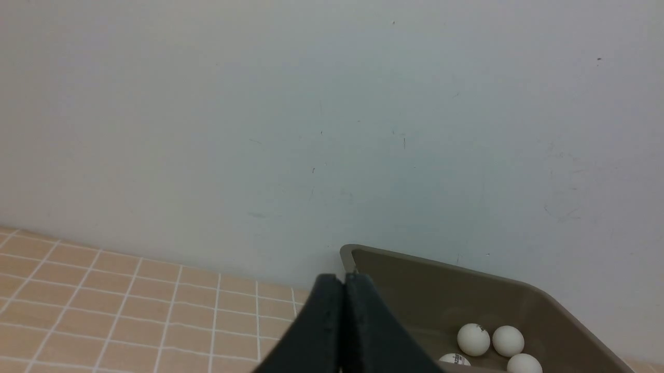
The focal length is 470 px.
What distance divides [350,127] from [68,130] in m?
0.321

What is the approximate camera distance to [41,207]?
1.820ft

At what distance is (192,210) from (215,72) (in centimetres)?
17.2

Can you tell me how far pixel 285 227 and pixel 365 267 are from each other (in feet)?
0.380

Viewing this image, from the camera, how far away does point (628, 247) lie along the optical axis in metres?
0.690

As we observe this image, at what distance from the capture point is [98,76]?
1.678 feet

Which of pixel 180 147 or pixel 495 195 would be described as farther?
pixel 495 195

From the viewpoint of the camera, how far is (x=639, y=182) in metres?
0.653

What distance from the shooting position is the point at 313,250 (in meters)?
0.623

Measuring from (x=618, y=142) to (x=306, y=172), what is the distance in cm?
41.6

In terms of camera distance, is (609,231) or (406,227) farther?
(609,231)

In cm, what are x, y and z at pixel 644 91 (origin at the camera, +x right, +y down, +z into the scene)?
(39.8, -12.9, 60.4)

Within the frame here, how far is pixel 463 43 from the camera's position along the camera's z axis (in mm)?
551

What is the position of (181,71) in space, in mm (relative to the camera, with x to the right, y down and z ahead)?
(-169, -134, 521)

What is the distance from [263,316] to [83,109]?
0.308 meters

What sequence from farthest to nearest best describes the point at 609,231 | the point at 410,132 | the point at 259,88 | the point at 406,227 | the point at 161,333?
the point at 609,231 → the point at 406,227 → the point at 410,132 → the point at 259,88 → the point at 161,333

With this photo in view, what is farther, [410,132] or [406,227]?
[406,227]

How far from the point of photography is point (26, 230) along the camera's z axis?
1.820ft

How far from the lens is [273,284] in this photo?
626 millimetres

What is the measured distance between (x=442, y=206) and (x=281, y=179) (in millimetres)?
218

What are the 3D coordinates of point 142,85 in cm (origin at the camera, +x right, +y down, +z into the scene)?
(-21.3, -11.9, 52.1)

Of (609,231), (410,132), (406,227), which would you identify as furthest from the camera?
(609,231)

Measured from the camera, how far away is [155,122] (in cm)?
53.7
